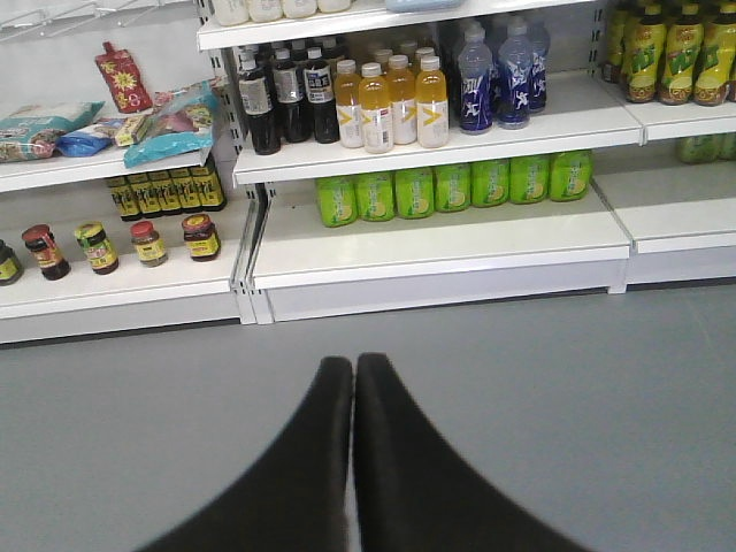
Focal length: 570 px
Question: What distance separates pixel [230, 190] from the camera?
Answer: 1.70 meters

Question: Less than 2.1 meters between the lens and pixel [466, 388]? Reply YES or NO.
Answer: YES

Question: At what distance from the camera does pixel [488, 309] appear?
Answer: 1.42 meters

Question: Calculate the distance from pixel [22, 405] to pixel [466, 388].
Answer: 1.02 meters

Question: Would pixel [480, 243] be more than 2 meters from the camera in this shot? Reply YES or NO.
Answer: NO

Question: What's the camera depth reading for pixel [22, 405]?
Answer: 1.34 meters

